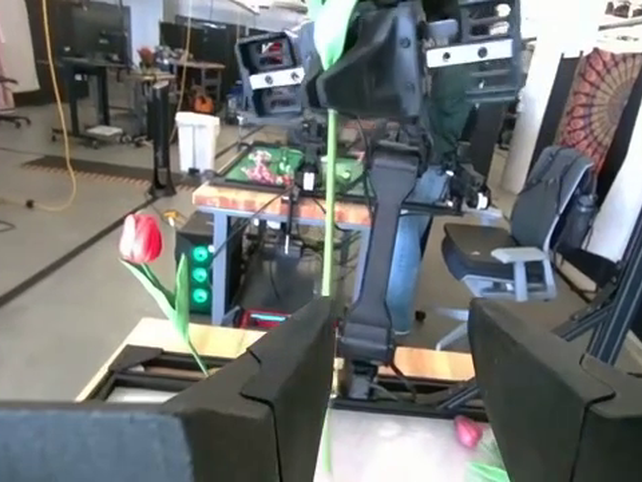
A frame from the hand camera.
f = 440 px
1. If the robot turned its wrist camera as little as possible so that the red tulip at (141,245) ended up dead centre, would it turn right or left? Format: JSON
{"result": "left"}
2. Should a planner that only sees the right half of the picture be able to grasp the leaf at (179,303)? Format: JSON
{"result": "no"}
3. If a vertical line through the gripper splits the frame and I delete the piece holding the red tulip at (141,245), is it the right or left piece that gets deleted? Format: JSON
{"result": "left"}
